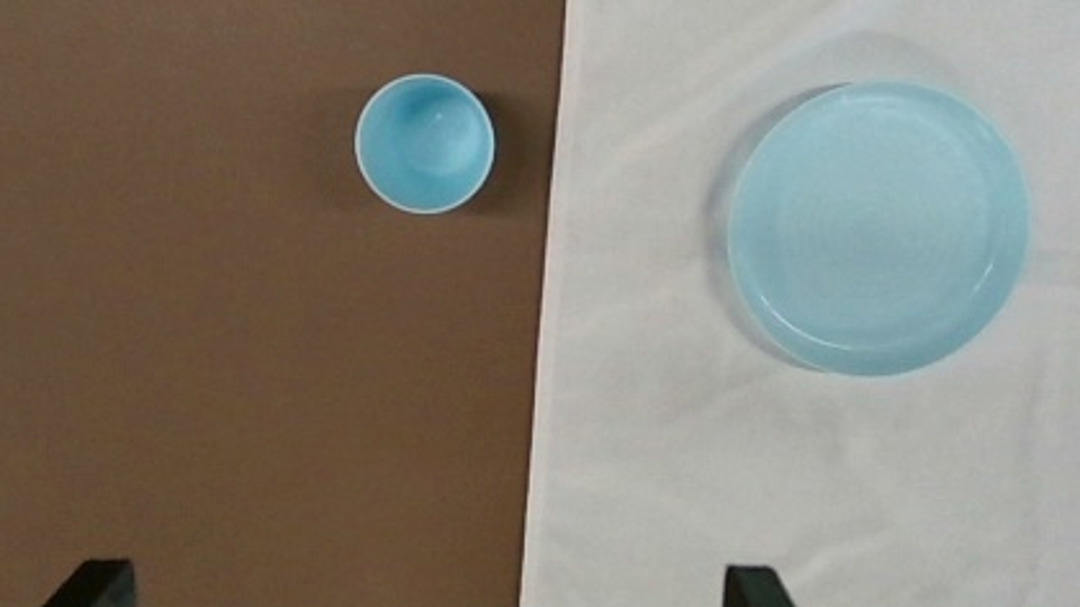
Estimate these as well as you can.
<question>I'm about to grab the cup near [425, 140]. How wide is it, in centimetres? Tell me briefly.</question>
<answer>roughly 8.5 centimetres</answer>
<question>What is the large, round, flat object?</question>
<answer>It is a light blue plate.</answer>
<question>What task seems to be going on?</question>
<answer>Probably handling or arranging tableware.</answer>
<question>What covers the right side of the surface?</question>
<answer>A white cloth.</answer>
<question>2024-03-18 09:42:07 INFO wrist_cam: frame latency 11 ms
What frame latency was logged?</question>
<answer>11 ms</answer>
